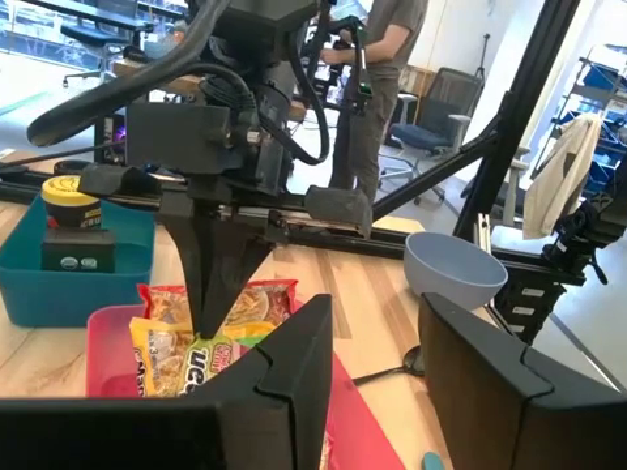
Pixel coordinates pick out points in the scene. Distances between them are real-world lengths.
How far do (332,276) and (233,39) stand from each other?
16.67 inches

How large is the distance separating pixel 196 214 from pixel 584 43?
205.96 inches

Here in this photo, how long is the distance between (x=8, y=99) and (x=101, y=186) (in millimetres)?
4117

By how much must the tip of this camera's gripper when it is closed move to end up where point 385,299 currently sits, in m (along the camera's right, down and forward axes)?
(0.084, 0.070, 0.479)

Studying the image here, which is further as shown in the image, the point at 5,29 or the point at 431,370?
the point at 5,29

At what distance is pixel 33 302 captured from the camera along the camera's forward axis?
0.393 meters

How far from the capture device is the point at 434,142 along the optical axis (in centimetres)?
359.6

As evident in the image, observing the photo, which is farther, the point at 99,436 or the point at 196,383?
the point at 196,383

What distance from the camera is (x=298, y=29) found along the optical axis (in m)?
0.237

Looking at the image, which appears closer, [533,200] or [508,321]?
[508,321]

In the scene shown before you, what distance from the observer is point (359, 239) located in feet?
2.274

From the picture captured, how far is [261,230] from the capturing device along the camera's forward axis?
0.833 feet

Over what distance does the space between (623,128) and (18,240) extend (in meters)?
5.070

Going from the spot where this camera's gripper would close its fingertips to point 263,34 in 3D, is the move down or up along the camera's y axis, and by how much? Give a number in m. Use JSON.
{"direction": "up", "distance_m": 0.123}

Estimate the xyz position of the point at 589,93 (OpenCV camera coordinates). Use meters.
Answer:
(2.901, -1.490, 4.226)

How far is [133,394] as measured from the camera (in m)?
0.357

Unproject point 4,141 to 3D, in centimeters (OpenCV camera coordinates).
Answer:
(-195.7, -59.3, 281.8)

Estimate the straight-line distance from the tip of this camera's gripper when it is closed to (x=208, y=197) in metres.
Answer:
0.175

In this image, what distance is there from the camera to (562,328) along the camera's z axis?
92.79 inches

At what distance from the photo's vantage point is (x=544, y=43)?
569 millimetres

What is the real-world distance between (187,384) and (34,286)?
7.56 inches

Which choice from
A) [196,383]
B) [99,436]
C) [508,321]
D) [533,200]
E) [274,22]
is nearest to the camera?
[99,436]

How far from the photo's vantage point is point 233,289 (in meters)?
0.271

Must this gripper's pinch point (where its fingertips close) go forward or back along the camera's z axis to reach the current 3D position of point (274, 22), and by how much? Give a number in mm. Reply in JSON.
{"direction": "forward", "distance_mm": 102}

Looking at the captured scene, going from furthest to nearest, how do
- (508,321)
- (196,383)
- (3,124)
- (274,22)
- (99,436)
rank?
(3,124) → (508,321) → (196,383) → (274,22) → (99,436)

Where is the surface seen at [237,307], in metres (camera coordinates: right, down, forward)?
(-0.064, 0.062, 0.366)

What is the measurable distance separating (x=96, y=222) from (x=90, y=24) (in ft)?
14.274
